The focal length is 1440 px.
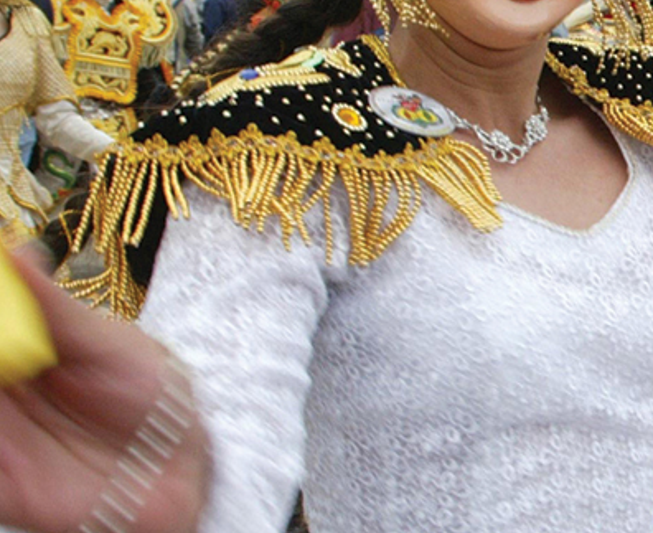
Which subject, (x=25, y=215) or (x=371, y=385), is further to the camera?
(x=25, y=215)

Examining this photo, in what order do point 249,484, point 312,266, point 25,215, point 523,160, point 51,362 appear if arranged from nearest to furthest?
point 51,362, point 249,484, point 312,266, point 523,160, point 25,215

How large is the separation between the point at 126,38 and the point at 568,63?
629 cm

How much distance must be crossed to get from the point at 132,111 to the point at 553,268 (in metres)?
6.68

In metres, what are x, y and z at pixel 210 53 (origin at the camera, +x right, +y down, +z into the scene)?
(-0.16, -0.29, 2.00)

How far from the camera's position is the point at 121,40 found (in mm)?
7853

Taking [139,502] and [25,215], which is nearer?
[139,502]

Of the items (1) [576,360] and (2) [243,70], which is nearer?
(1) [576,360]

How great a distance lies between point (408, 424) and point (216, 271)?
0.84ft

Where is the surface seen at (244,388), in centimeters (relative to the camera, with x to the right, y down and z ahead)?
(-7, 10, 124)

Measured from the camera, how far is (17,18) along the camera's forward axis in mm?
4224

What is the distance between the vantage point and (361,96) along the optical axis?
1.56m

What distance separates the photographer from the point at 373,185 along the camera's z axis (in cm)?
146

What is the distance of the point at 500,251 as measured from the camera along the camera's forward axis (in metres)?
1.49

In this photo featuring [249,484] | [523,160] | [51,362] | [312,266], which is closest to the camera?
[51,362]

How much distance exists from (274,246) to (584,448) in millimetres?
395

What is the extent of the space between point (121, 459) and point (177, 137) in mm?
600

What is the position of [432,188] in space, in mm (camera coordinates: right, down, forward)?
(111, -81, 1498)

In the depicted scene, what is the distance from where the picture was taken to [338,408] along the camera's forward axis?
1.47 metres

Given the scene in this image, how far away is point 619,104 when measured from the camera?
1.75 meters

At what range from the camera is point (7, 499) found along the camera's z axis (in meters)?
0.87

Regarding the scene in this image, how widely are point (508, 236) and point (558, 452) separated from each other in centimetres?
23

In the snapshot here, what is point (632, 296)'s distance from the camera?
1524 mm
